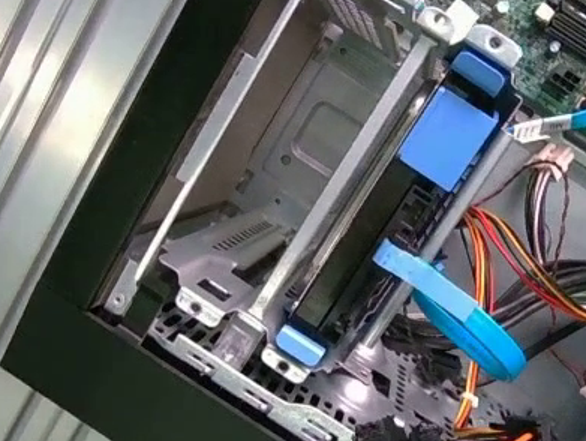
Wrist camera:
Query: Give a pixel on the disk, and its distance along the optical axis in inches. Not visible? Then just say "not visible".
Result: (369, 245), 7.7 inches
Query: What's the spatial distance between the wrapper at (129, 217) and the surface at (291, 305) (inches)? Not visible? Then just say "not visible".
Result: not visible
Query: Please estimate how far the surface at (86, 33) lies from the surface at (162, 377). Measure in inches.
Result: 9.9
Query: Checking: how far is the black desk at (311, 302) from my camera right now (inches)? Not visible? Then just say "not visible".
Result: not visible
